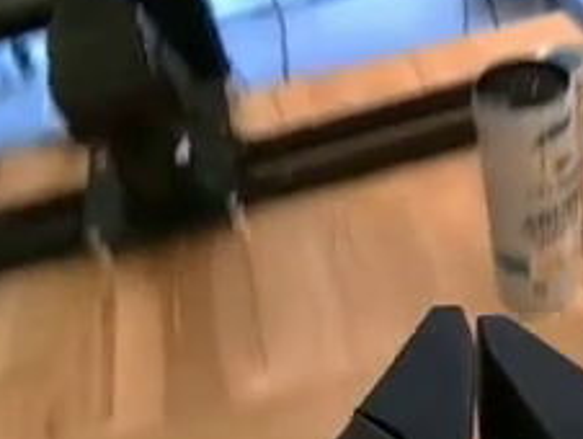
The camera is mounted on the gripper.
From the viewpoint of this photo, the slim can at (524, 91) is 45.6 centimeters away.
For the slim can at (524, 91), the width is 5.3 centimeters.
